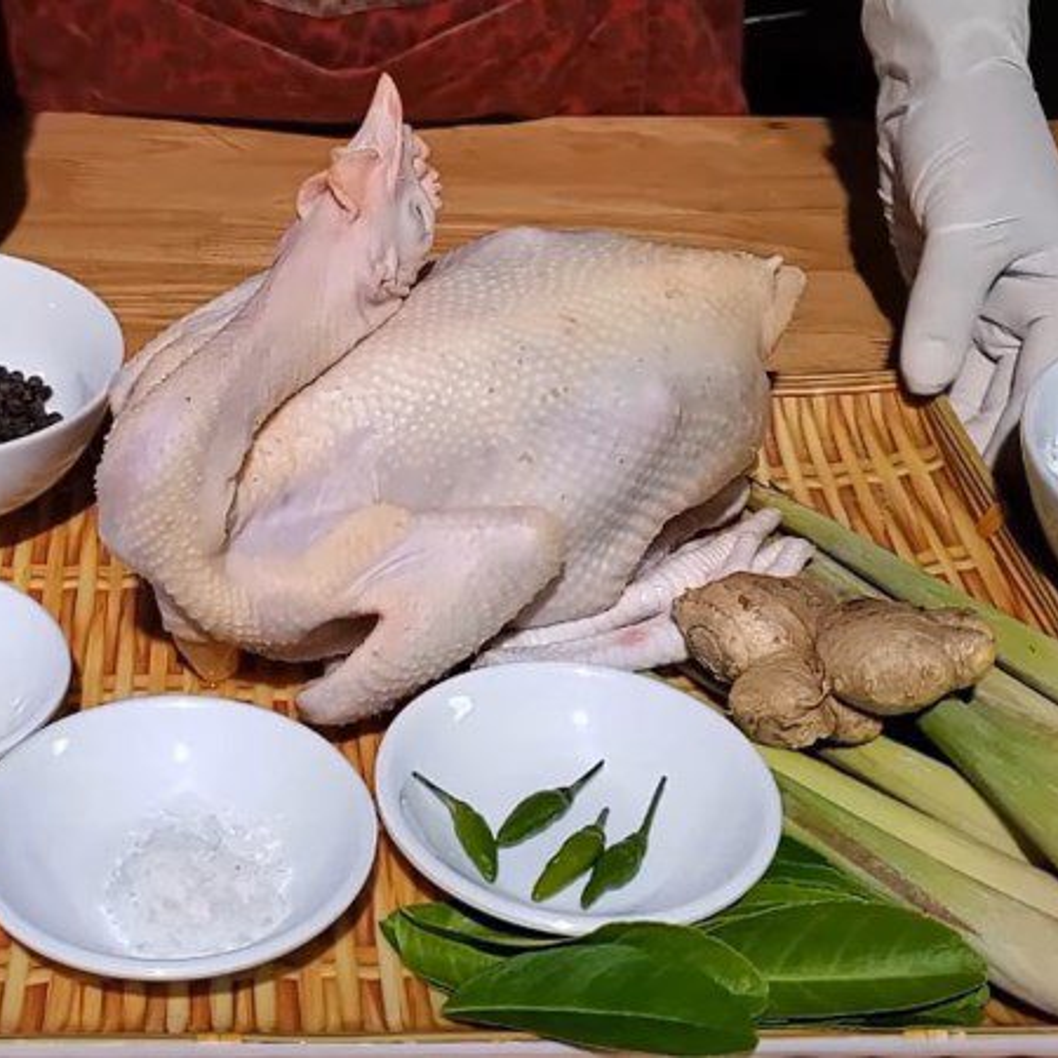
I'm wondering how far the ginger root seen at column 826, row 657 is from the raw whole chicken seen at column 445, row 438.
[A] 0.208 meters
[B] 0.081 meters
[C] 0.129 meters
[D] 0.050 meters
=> C
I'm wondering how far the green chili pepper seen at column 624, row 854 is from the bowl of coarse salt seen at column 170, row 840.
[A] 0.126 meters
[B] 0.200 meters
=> A
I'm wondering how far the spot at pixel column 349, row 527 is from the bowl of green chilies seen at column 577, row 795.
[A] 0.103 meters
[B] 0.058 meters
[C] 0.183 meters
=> A
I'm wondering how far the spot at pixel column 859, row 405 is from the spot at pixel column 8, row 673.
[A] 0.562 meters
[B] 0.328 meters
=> B
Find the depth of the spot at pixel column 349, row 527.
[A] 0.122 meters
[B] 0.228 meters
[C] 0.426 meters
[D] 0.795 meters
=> D
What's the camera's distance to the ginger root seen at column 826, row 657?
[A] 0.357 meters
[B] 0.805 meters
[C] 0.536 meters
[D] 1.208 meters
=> B
